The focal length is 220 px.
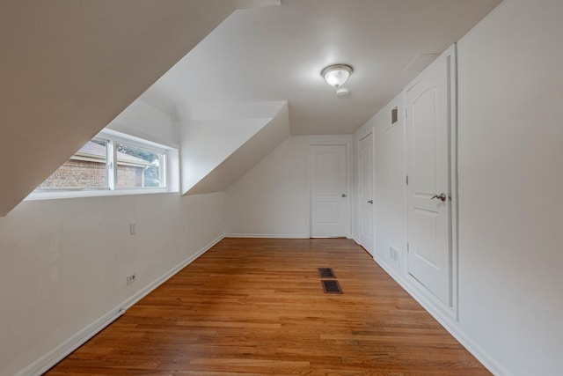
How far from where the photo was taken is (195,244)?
3436mm

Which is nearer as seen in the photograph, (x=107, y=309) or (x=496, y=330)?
(x=496, y=330)

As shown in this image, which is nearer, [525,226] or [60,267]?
[525,226]

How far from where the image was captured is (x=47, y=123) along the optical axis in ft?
3.22

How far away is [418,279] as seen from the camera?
7.06ft

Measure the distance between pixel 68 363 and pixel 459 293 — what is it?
266cm

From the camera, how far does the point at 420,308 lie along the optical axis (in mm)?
2004

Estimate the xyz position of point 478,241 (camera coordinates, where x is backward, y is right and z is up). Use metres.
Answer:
(-1.45, 1.27, -0.35)

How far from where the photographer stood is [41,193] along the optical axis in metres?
1.43

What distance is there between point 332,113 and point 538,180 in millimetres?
2369

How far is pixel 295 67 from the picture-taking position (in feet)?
6.24

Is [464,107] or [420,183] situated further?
[420,183]

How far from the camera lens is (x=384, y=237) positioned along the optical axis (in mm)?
2975

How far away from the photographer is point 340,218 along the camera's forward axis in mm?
4629

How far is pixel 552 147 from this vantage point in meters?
1.03

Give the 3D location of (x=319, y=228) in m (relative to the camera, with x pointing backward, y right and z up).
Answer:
(-4.66, 0.80, -0.84)

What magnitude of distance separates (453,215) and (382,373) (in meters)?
1.17

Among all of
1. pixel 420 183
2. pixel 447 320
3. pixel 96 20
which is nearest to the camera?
pixel 96 20

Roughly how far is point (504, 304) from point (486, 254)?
10.7 inches

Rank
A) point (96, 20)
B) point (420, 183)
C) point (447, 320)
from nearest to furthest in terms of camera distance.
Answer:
point (96, 20)
point (447, 320)
point (420, 183)

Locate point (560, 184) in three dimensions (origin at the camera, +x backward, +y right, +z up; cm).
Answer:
(-100, 124, 2)

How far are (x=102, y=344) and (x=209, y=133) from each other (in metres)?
2.25

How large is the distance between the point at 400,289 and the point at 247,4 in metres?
2.77
